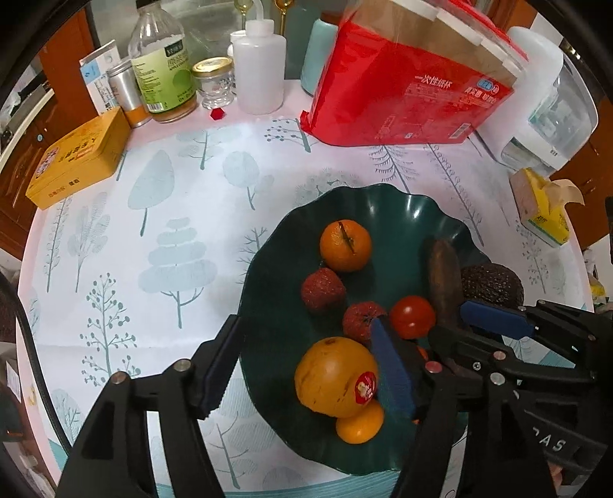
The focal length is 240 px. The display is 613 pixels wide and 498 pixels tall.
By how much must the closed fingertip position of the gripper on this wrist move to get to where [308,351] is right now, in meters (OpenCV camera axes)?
(0.002, 0.020, 0.002)

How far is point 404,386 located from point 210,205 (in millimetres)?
204

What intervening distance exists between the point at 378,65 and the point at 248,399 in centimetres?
27.6

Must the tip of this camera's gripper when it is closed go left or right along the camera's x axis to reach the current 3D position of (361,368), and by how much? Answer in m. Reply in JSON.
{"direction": "right", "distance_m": 0.031}

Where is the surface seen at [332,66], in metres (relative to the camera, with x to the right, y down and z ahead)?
(0.023, -0.163, 0.149)

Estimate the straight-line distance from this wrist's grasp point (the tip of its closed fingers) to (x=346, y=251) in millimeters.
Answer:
59

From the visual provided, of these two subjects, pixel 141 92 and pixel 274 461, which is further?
pixel 141 92

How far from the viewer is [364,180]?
0.232 meters

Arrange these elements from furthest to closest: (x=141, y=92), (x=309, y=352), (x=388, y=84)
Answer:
(x=141, y=92) > (x=388, y=84) > (x=309, y=352)

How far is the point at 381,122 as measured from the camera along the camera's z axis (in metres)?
0.209

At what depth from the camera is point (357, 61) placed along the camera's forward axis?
13.4 cm

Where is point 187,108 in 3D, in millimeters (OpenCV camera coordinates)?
(-159, -205, 241)

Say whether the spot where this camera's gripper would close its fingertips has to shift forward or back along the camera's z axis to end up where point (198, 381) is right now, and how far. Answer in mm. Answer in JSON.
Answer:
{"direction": "back", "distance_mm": 62}

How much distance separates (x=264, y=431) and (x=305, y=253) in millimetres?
143

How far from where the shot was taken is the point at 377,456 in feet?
0.409

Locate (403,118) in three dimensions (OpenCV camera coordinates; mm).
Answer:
(105, -152, 204)

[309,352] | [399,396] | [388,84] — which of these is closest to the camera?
[399,396]

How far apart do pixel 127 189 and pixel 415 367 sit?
29.7cm

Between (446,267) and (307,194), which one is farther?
(307,194)

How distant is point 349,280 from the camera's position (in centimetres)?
18.5

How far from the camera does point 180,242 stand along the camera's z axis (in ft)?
0.612

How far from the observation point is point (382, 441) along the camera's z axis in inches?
5.30

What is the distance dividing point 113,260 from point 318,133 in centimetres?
25.1

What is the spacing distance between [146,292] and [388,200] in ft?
0.743

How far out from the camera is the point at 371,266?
19.1cm

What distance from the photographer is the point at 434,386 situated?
0.062 metres

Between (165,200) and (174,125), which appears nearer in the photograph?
(165,200)
